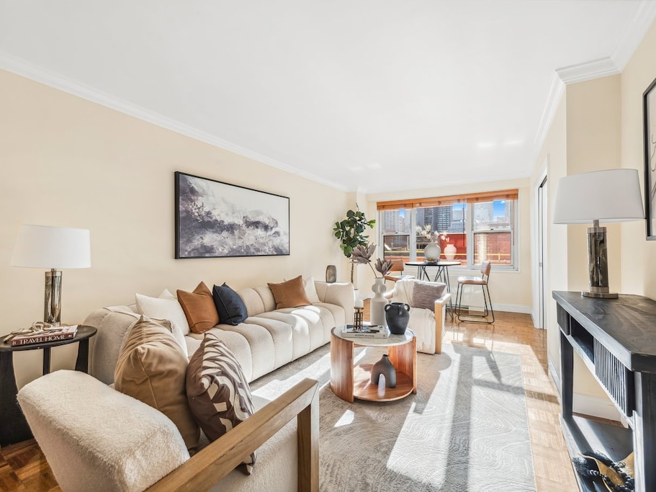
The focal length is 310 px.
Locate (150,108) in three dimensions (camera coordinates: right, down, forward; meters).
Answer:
(-1.66, -1.29, 2.91)

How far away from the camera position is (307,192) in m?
5.36

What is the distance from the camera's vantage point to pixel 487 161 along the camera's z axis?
4787mm

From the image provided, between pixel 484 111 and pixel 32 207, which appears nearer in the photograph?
pixel 32 207

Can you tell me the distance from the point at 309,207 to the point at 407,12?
12.4 ft

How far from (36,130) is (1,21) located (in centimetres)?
69

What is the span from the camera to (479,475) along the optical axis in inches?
65.8

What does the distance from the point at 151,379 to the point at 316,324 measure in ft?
8.68

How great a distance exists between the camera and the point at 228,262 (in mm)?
3794

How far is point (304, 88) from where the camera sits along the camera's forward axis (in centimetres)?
257

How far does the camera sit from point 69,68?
2.27 meters

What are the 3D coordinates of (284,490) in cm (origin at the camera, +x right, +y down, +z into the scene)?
(-16, 91, 116)

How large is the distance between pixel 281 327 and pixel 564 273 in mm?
2451

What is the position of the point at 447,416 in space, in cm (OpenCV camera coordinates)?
(85, 121, 223)

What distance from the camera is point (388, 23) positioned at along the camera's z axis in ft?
6.02

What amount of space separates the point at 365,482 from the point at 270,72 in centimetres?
269

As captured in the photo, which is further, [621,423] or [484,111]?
[484,111]

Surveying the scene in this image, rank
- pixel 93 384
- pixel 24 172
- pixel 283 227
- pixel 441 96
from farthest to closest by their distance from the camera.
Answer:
pixel 283 227 → pixel 441 96 → pixel 24 172 → pixel 93 384

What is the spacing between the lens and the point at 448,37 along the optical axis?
1.97 meters

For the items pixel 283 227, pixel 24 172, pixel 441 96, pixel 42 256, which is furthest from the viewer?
pixel 283 227

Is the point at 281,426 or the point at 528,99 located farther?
the point at 528,99

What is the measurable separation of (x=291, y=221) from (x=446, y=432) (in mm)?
3561

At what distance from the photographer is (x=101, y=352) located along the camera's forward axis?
2147 mm
